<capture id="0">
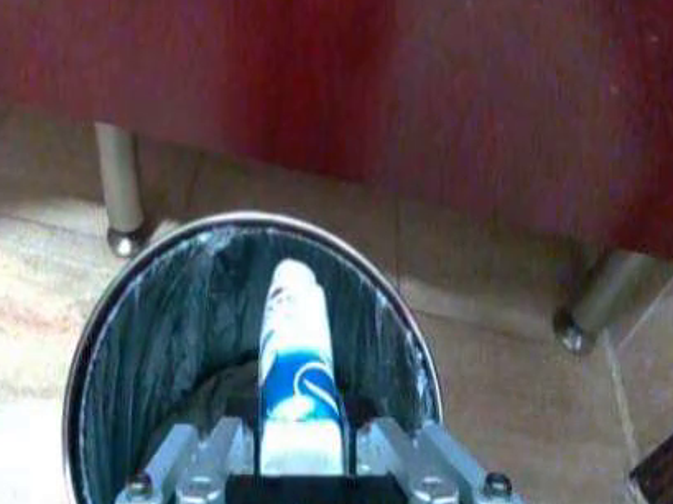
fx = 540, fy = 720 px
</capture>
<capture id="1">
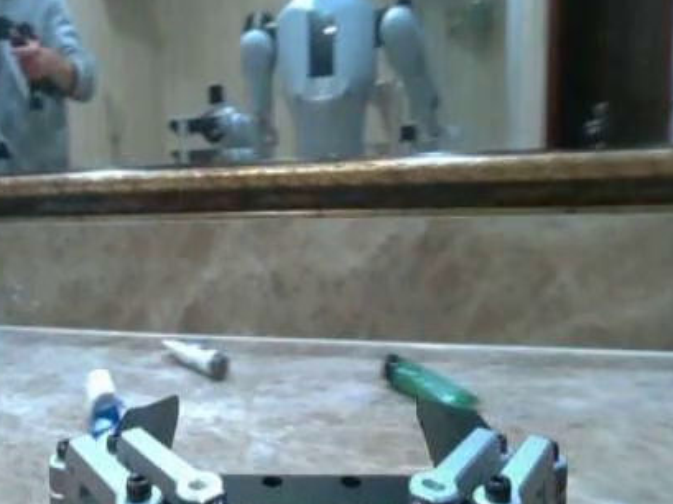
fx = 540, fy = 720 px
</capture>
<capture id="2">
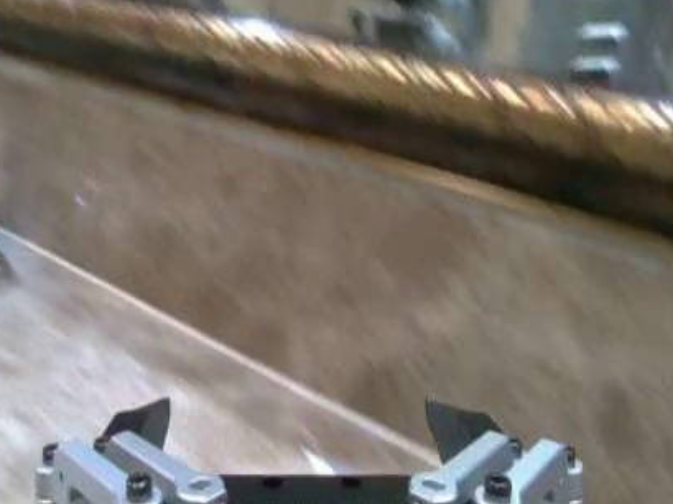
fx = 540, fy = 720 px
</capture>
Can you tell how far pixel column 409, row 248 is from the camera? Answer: approx. 32.6 centimeters
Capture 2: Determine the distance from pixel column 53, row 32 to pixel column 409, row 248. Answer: approx. 30.7 centimeters
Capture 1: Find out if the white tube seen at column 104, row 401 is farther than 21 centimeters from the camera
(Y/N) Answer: Y
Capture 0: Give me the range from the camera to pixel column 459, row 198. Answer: approx. 55.8 centimeters
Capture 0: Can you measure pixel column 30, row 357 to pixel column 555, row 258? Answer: approx. 71.0 centimeters
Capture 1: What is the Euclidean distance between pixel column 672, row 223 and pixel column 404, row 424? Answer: approx. 36.7 centimeters
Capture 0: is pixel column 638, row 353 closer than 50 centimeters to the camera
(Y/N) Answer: N
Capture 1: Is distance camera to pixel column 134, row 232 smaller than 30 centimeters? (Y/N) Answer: N
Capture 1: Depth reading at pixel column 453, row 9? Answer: approx. 237.2 centimeters
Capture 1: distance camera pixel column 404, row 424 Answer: approx. 51.8 centimeters
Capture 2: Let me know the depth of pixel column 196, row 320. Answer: approx. 40.0 centimeters
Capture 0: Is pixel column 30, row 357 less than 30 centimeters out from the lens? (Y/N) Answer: N
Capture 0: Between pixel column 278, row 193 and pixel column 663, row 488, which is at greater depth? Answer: pixel column 278, row 193
